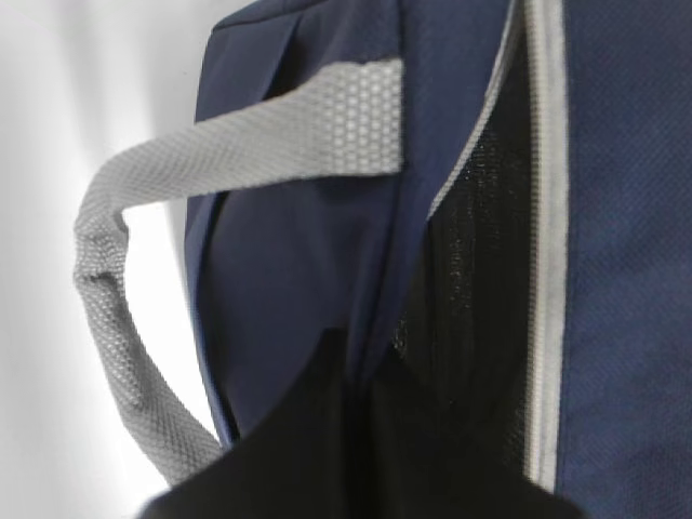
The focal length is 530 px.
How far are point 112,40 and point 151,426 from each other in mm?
226

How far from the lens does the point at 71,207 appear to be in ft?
0.927

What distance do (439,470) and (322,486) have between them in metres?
0.015

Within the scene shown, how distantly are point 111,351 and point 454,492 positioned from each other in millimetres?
83

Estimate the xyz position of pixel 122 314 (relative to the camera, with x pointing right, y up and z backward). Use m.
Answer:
(-0.049, -0.016, -0.118)

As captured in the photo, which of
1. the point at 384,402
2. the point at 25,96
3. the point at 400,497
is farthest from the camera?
the point at 25,96

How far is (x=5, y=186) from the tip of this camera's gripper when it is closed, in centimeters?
24.3

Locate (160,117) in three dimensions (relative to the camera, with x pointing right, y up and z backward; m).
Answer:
(-0.098, 0.066, -0.282)

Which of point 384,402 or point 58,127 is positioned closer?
point 384,402

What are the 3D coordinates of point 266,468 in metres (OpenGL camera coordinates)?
(-0.010, -0.027, -0.065)

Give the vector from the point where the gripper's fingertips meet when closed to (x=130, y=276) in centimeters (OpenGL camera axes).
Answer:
(-12.0, 1.3, -17.1)

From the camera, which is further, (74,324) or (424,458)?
(74,324)

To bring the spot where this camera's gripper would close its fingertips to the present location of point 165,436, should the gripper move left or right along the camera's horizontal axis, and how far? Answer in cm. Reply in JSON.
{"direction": "left", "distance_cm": 4.1}

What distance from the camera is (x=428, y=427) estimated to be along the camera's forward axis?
79 mm

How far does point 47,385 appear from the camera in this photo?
0.968 ft

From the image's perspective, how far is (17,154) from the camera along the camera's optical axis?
0.901ft

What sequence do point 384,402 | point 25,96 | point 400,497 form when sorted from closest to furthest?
point 400,497 < point 384,402 < point 25,96

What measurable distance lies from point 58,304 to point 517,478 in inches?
11.24

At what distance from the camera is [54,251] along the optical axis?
28.5 cm

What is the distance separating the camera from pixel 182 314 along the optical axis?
300 millimetres

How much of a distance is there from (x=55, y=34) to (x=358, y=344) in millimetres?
259

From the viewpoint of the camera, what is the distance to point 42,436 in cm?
29.9

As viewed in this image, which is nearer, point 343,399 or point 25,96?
point 343,399

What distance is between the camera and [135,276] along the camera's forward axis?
292 mm

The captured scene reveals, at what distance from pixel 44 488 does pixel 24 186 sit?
17.0 cm

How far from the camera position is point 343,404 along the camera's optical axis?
0.285 feet

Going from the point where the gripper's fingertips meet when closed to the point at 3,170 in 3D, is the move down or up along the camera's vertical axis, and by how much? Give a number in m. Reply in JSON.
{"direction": "up", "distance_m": 0.069}
